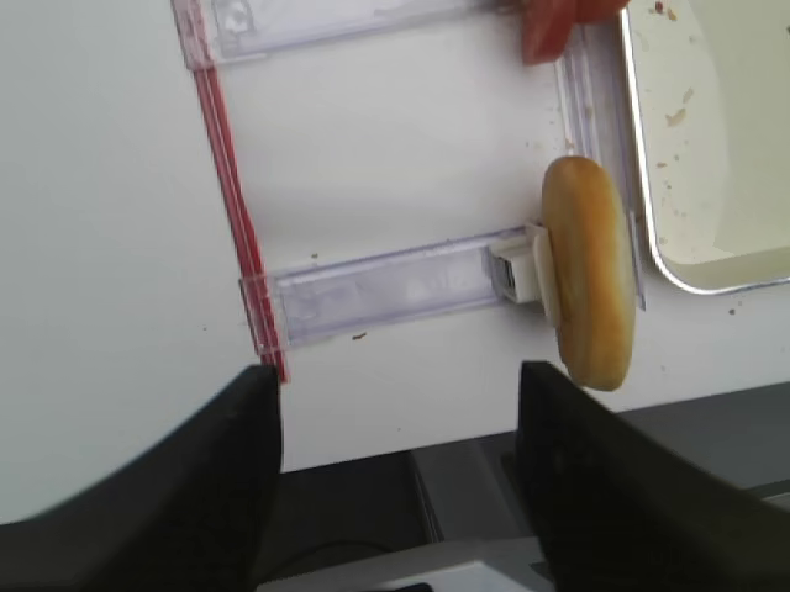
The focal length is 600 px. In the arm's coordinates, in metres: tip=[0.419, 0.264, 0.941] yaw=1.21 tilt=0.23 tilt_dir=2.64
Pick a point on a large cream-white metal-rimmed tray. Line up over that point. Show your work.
Large cream-white metal-rimmed tray: at (706, 61)
Spot straight below the gripper: (383, 273)
Error right in the image ≈ 0.150 m
Error up in the image ≈ 0.098 m
Image right, in the arm's axes = (cos(yaw), sin(yaw)) = (cos(1.21), sin(1.21)) = (0.353, 0.936)
Image up, in the arm's axes = (-sin(yaw), cos(yaw)) = (-0.936, 0.353)
Move = error right * image right + error up * image up = 0.150 * (0.353, 0.936) + 0.098 * (-0.936, 0.353) = (-0.039, 0.175) m
New position = tip + move = (0.419, 0.264) + (-0.039, 0.175) = (0.380, 0.439) m
Distance to move = sqrt((-0.039)^2 + 0.175^2) = 0.179 m
Lined up to begin with (within 0.02 m)? 0.179 >= 0.02, so no
